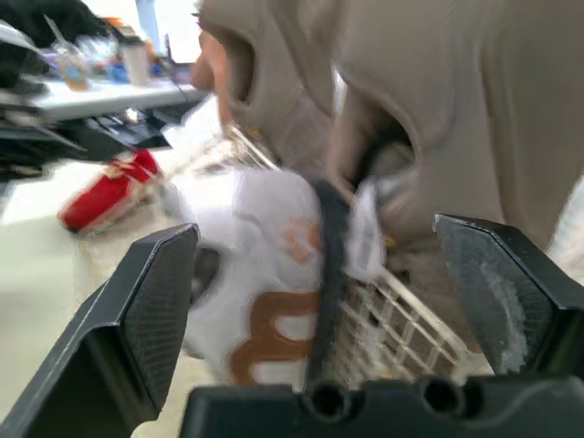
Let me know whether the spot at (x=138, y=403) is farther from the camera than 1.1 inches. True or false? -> true
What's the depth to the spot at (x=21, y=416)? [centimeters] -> I'd estimate 5.0 centimeters.
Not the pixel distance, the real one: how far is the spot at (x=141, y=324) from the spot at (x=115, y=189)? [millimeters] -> It comes to 473 millimeters.
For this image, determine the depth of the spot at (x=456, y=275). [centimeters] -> Roughly 9.1 centimeters from the viewpoint.
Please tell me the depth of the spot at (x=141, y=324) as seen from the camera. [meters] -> About 0.065 meters.
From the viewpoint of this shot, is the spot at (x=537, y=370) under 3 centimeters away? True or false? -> false
